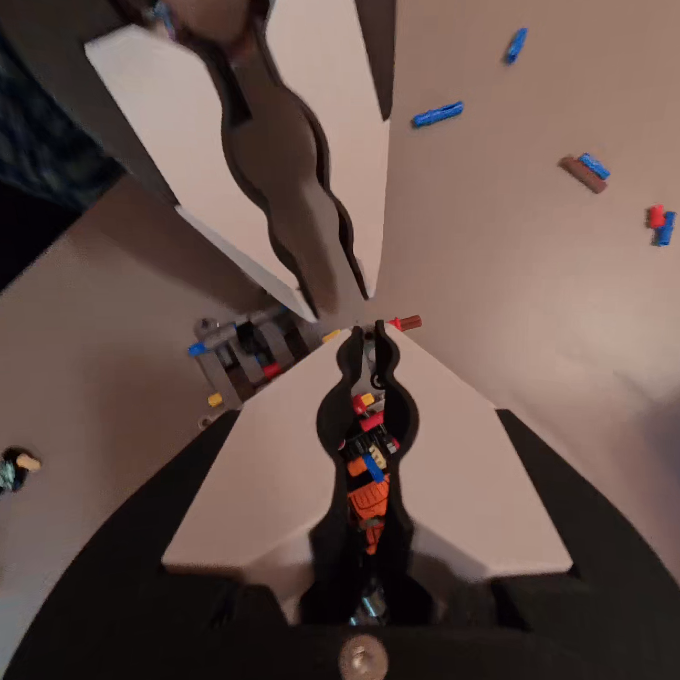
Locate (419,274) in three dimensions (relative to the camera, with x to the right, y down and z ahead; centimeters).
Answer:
(4.1, -3.1, 21.1)

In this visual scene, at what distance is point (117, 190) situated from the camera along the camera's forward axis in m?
0.232

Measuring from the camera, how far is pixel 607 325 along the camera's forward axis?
0.198 m

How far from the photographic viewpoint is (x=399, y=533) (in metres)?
0.070

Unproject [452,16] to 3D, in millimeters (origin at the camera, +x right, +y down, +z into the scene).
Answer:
(57, -156, 215)

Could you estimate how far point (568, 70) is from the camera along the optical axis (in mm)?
207

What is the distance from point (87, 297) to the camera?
0.759 ft

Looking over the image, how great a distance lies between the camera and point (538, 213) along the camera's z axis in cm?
20.5

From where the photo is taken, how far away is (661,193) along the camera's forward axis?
0.198m

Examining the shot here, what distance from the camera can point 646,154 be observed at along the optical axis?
0.656 ft

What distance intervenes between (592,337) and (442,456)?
0.160m

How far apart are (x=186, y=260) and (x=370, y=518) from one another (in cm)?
15.7

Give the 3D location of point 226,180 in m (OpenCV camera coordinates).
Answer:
(-0.033, -0.046, 0.133)

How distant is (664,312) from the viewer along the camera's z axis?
19.5 cm
